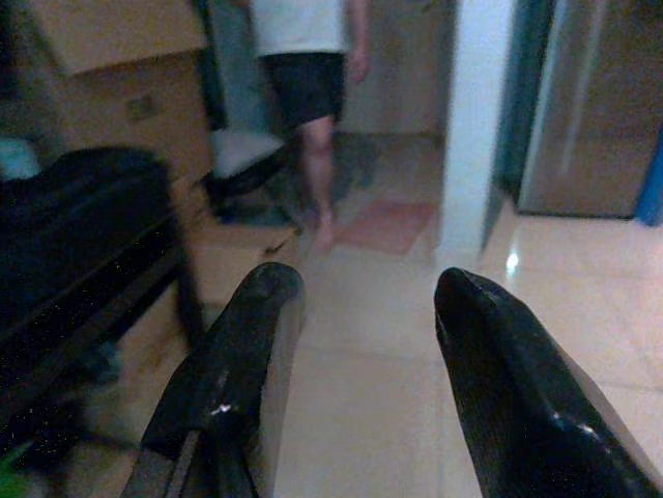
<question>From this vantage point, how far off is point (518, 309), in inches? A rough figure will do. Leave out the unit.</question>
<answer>3</answer>
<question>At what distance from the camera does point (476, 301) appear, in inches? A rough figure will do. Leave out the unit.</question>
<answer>3</answer>
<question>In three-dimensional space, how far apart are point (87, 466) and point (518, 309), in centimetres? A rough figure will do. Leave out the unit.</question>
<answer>94</answer>
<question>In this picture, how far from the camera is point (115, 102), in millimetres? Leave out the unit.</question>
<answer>878</answer>
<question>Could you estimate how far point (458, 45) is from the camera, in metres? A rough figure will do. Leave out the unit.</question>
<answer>1.12</answer>
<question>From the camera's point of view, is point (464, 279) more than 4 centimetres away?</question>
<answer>Yes.</answer>
